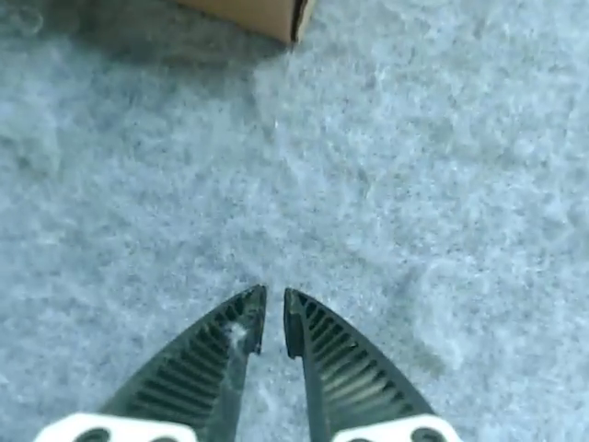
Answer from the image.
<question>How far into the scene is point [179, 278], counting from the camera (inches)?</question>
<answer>around 5.2 inches</answer>
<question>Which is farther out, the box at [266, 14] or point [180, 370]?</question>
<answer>the box at [266, 14]</answer>
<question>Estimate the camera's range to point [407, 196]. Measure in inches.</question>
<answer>around 5.6 inches</answer>
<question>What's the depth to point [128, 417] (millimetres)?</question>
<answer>around 72 millimetres</answer>
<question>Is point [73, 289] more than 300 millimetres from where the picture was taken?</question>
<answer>no</answer>
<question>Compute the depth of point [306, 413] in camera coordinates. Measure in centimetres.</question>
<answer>around 12.7 centimetres</answer>
